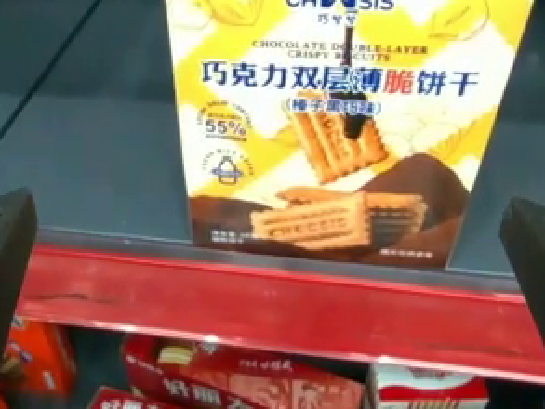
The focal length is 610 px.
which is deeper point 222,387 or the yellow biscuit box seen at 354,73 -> point 222,387
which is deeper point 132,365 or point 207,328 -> point 132,365
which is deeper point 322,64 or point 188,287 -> point 188,287
